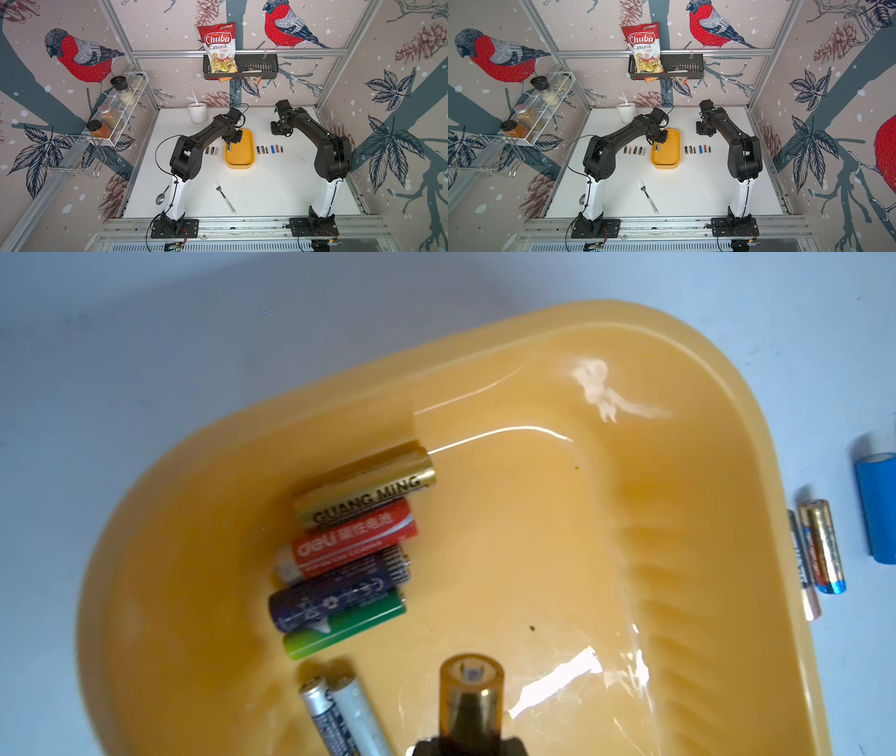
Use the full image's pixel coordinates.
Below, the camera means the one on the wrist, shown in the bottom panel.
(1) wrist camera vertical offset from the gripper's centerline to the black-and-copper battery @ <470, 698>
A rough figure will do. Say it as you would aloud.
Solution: up by twenty-six millimetres
